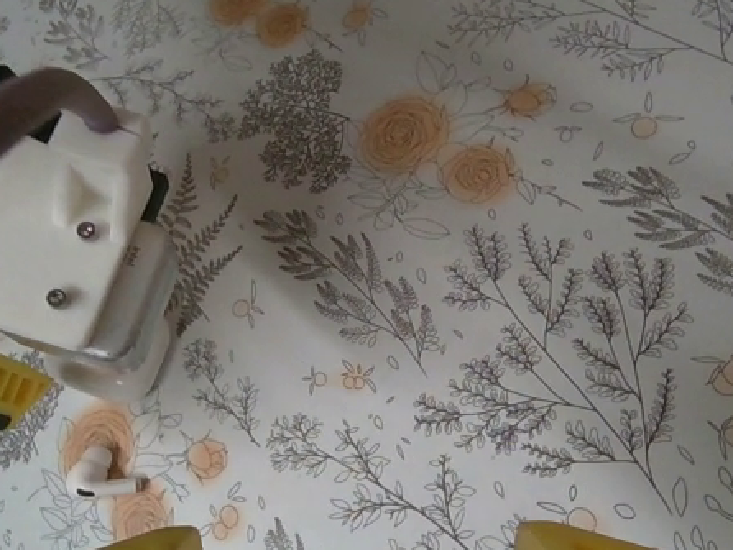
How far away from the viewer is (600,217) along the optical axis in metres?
0.24

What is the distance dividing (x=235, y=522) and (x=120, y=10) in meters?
0.32

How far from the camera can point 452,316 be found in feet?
0.81

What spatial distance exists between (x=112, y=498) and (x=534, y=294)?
0.636ft

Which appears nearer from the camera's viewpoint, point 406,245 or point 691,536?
point 691,536

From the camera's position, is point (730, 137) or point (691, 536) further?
point (730, 137)

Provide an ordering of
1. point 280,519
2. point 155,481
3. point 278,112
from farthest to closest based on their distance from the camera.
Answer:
1. point 278,112
2. point 155,481
3. point 280,519

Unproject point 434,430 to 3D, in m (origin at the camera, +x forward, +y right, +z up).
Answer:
(0.231, 0.025, -0.057)

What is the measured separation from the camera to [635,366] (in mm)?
218

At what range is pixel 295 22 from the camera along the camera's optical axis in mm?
339

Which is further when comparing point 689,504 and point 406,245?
point 406,245

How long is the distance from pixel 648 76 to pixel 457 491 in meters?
0.18

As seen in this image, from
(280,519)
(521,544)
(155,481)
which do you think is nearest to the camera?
(521,544)

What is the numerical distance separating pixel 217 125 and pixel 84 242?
173mm

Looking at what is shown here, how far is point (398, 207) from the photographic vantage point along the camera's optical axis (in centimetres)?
27.4

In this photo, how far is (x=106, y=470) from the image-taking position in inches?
10.51

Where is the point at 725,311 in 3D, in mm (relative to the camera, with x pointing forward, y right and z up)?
(215, 120, -12)

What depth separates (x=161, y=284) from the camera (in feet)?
0.60

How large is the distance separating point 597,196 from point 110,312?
7.00 inches

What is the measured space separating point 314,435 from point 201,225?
0.12m

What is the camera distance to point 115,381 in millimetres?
263

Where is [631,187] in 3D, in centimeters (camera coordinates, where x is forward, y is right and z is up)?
(24.3, 9.9, 3.2)

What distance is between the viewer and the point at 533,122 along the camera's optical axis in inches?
10.54
